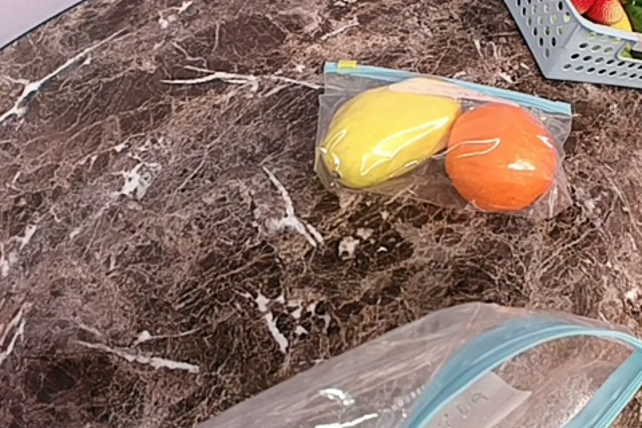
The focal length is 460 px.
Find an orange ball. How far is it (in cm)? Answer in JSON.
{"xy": [502, 155], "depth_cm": 26.3}
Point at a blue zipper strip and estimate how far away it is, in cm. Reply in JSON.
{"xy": [375, 72], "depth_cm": 34.2}
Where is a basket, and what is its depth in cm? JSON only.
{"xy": [574, 48], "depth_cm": 34.1}
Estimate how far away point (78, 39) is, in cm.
33.8
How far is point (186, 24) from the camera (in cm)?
35.6
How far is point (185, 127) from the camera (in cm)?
31.7
